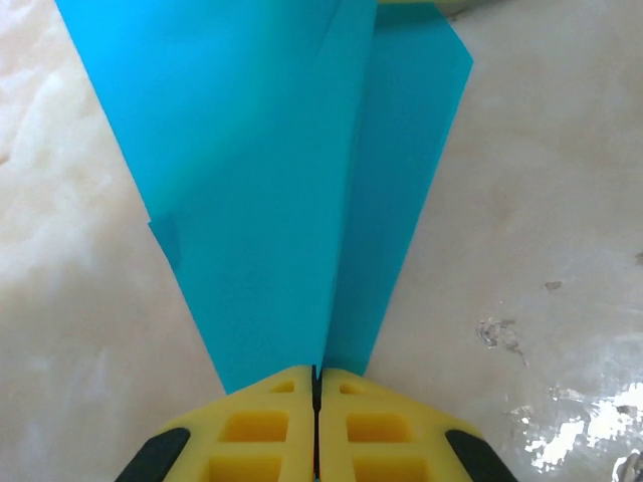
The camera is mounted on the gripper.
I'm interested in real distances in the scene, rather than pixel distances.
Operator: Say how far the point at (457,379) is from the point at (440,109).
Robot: 6 centimeters
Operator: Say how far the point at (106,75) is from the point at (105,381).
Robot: 9 centimeters
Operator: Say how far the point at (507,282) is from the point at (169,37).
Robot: 12 centimeters
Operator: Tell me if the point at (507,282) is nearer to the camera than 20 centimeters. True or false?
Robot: True
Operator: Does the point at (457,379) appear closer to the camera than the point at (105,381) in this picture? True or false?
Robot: True
